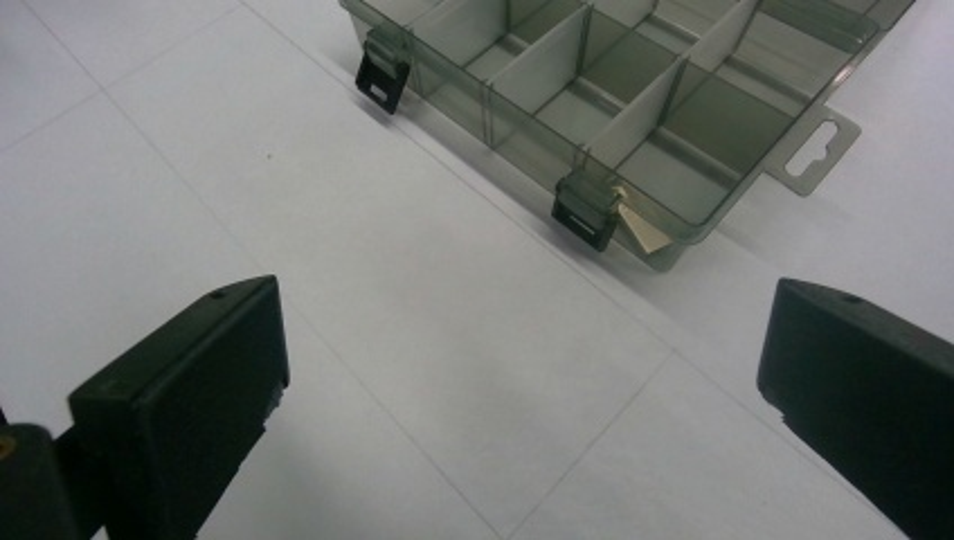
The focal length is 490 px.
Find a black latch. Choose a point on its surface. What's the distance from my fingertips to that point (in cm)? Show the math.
Where the fingertips would meet: pixel (514, 298), depth ~ 11.2 cm
Black latch: pixel (588, 199), depth ~ 18.2 cm
Ahead = object depth - fingertip depth = 18.2 - 11.2 = 7.0 cm
Right of the fingertips ~ 3.3 cm
Down from the fingertips ~ -3.3 cm
Total distance = sqrt(ahead**2 + right**2 + down**2) = sqrt(7.0**2 + 3.3**2 + (-3.3)**2) = 8.4 cm
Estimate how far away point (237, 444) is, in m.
0.075
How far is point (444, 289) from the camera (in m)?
0.203
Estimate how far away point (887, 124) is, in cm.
22.4
